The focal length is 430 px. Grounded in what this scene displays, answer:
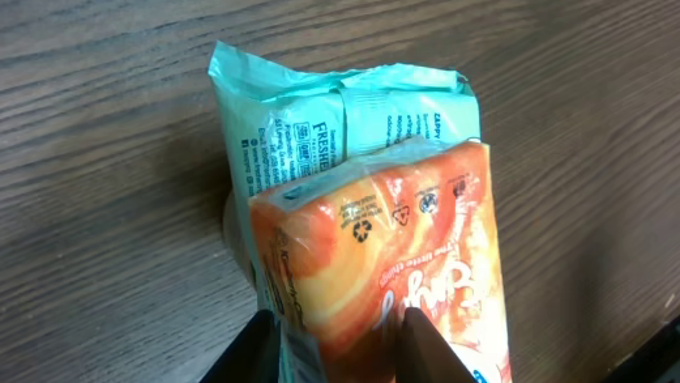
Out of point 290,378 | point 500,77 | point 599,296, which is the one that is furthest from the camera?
point 599,296

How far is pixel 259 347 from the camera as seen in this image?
0.250 feet

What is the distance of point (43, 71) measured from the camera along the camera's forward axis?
166mm

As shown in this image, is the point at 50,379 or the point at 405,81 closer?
the point at 405,81

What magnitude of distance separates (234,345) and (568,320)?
334 mm

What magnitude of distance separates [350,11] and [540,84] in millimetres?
147

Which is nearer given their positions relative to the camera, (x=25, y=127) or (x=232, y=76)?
(x=232, y=76)

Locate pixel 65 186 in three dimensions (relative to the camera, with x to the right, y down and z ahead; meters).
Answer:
(-0.116, -0.002, 0.176)

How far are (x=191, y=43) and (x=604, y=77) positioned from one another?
0.947 feet

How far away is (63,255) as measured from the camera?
0.589 feet

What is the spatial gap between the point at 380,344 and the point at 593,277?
317mm

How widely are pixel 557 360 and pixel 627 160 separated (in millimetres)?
167

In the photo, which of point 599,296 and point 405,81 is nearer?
point 405,81

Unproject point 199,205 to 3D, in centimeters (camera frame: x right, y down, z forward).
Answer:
(-6.7, 0.7, 20.1)

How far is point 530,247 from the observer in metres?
0.304

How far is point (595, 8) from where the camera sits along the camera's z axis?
0.295 m

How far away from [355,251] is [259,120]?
0.038 metres

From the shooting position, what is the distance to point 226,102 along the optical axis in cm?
10.2

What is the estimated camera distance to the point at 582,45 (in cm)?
29.5

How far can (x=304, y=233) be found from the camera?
8.3 cm

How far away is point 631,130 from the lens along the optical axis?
33.2cm

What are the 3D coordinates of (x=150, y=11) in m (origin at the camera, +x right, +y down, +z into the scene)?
(-0.082, -0.078, 0.178)

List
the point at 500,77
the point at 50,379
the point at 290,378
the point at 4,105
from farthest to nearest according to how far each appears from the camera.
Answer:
the point at 500,77 → the point at 50,379 → the point at 4,105 → the point at 290,378
